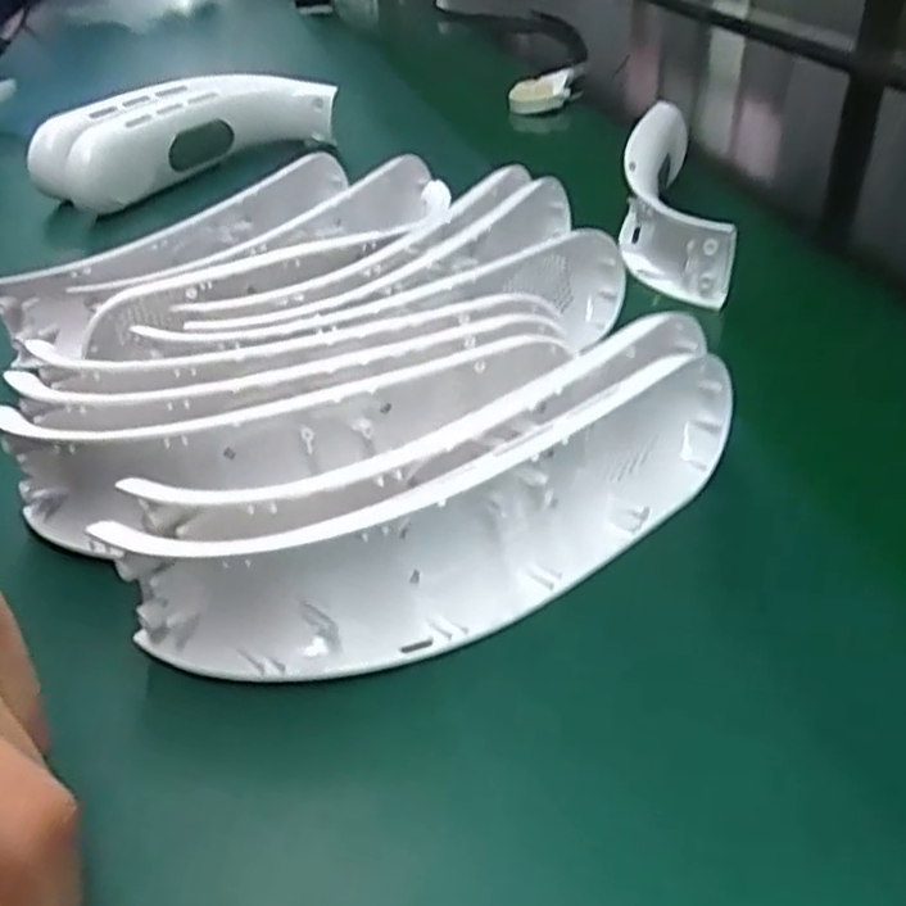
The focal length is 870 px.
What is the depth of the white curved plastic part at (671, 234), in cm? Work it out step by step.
Edge pixels: (677, 107), (667, 297)
Real span ~ 10.6 cm
Apparent span = sqrt((677 - 667)**2 + (297 - 107)**2) = 190 px
Distance from the camera = focal length * real span / apparent span = 870 * 10.6 / 190 = 48.5 cm
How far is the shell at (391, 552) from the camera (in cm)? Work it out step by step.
Edge pixels: (139, 626), (721, 457)
Real span ~ 18.0 cm
Apparent span = sqrt((721 - 139)**2 + (626 - 457)**2) = 606 px
Distance from the camera = focal length * real span / apparent span = 870 * 18.0 / 606 = 25.8 cm
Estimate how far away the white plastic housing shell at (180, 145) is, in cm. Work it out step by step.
Edge pixels: (32, 183), (335, 87)
Real span ~ 22.0 cm
Apparent span = sqrt((335 - 32)**2 + (183 - 87)**2) = 318 px
Distance from the camera = focal length * real span / apparent span = 870 * 22.0 / 318 = 60.2 cm
